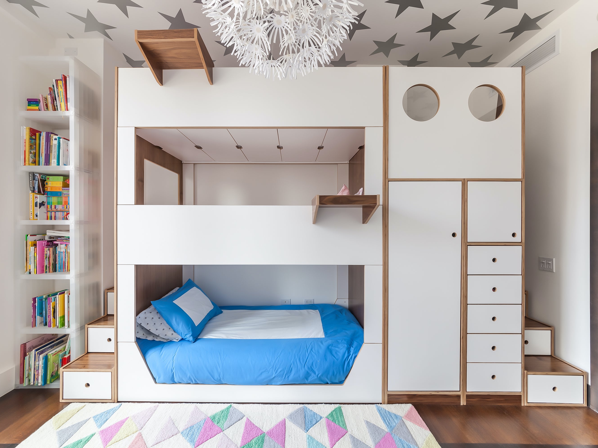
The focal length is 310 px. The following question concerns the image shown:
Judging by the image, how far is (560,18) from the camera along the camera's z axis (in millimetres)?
2347

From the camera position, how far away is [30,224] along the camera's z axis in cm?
236

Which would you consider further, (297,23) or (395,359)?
(395,359)

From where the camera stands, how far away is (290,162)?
3.21 meters

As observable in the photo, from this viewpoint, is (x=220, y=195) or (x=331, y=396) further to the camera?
(x=220, y=195)

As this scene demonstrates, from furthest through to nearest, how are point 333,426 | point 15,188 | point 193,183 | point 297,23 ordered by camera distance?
point 193,183 → point 15,188 → point 333,426 → point 297,23

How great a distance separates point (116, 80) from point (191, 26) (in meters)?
0.80

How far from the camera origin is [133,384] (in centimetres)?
208

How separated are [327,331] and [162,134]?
1931 mm

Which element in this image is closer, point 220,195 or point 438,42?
point 438,42

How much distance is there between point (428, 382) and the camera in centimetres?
214

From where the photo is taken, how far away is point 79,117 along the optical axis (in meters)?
2.36

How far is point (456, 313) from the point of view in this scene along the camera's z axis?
7.03ft

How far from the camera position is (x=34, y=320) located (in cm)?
234

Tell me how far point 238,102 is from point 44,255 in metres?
1.91

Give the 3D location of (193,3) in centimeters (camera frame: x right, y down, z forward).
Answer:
(-75, -156, 214)

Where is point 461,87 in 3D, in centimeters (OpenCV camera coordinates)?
(111, -93, 213)

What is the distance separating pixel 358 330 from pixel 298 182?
163 cm

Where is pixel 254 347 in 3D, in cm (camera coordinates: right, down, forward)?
(-31, 85, 209)

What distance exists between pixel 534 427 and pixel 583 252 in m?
1.20

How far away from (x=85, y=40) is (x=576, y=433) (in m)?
4.61

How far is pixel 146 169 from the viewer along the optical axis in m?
2.31

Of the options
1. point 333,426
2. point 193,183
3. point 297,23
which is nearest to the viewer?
point 297,23
